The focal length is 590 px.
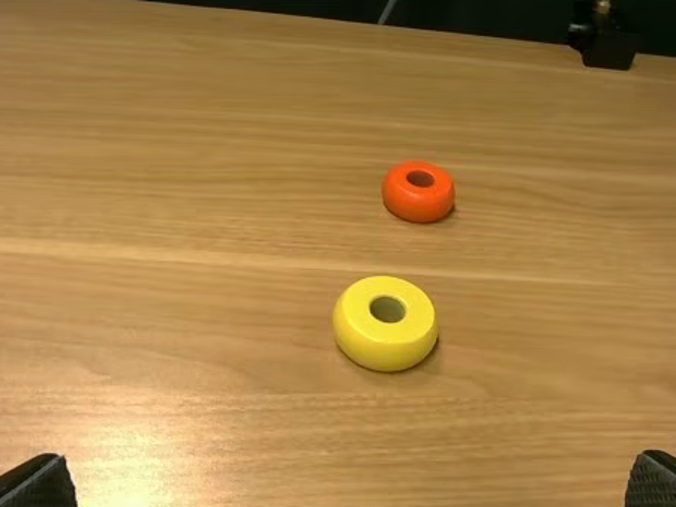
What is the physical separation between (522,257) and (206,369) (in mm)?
187

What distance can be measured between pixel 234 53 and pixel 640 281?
35.6cm

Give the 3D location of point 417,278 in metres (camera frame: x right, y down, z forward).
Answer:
(0.042, 0.013, 0.311)

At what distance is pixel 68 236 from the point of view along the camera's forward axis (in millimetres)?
308

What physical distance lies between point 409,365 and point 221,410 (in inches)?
3.27

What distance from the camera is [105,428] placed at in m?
0.226

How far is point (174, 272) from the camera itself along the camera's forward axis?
0.972 feet

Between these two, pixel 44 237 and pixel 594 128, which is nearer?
pixel 44 237

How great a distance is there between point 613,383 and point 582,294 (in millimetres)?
59

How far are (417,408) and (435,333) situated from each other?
0.035 meters

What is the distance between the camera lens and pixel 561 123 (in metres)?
0.464

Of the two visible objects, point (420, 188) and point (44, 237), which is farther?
point (420, 188)

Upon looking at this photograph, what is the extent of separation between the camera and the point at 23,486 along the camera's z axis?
72 millimetres

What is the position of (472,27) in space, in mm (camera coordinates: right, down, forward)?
(152, -254, 671)

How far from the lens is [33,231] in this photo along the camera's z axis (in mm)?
308

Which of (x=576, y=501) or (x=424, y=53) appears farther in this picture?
(x=424, y=53)

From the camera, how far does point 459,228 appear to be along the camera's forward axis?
0.348 m

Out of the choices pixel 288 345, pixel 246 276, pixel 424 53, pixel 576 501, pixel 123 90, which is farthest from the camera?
pixel 424 53

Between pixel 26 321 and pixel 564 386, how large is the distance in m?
0.246

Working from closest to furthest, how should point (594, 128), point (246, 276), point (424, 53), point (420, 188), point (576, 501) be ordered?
point (576, 501)
point (246, 276)
point (420, 188)
point (594, 128)
point (424, 53)

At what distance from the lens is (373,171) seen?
0.384 metres

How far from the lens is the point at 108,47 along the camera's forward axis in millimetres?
480

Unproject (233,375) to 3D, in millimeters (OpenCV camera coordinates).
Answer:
(-45, 53, 252)
